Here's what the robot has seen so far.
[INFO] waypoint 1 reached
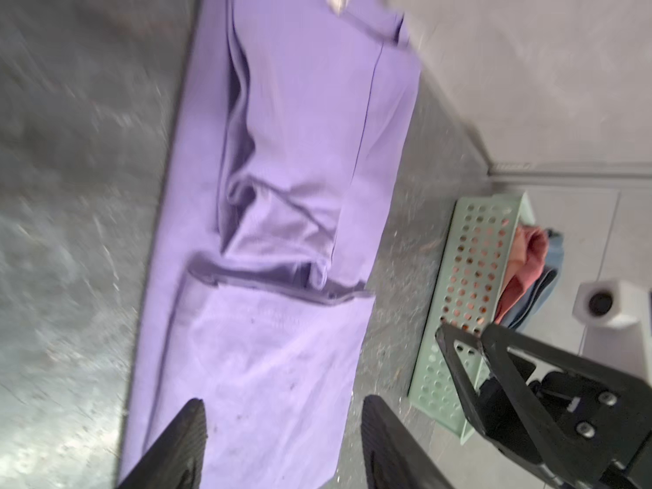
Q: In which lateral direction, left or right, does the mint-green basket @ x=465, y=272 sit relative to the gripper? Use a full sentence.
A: From the hand's current position, the mint-green basket @ x=465, y=272 is to the right.
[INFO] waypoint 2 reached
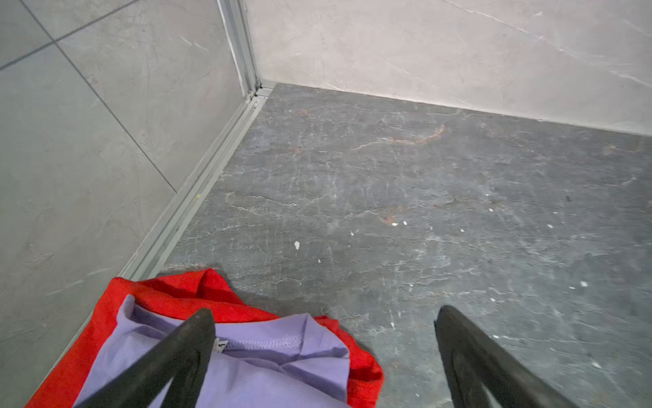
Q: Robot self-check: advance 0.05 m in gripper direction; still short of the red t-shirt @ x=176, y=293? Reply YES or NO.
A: YES
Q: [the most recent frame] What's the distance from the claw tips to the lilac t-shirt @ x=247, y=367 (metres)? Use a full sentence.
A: Distance from the claw tips to the lilac t-shirt @ x=247, y=367 is estimated at 0.13 m.
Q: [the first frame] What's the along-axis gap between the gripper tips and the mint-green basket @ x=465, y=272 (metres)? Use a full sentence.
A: The axial distance from the jaws to the mint-green basket @ x=465, y=272 is 0.31 m.
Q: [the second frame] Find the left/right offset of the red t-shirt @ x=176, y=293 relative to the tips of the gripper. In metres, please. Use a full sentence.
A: The side offset from the fingertips to the red t-shirt @ x=176, y=293 works out to 0.15 m left.
